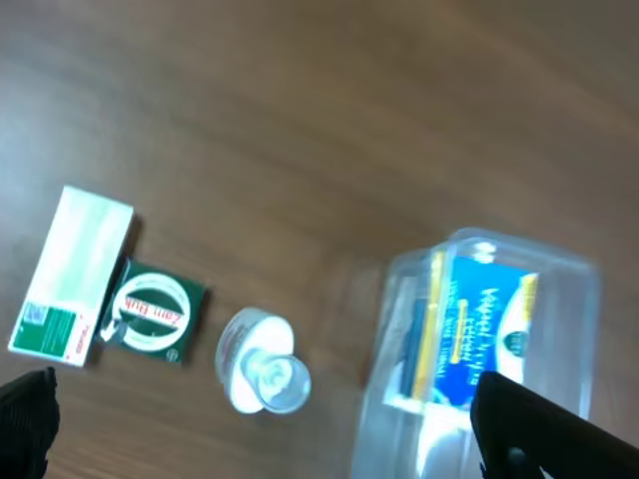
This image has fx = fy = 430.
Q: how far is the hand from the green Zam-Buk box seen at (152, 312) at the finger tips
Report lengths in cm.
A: 23.9 centimeters
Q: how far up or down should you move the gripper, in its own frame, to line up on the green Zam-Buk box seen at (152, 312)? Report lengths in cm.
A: down by 11.5 centimeters
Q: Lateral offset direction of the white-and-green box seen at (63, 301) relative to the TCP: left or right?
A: left
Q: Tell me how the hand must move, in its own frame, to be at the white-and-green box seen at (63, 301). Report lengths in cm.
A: left by 14.3 centimeters, down by 10.0 centimeters and forward by 18.2 centimeters
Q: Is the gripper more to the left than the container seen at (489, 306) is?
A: yes
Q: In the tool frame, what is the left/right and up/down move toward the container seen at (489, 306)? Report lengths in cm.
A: right by 16.4 centimeters and down by 11.1 centimeters
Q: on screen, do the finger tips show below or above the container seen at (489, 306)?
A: below
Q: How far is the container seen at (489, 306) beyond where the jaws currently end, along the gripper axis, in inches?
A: 7.6 inches
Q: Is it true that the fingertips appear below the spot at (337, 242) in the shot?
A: yes
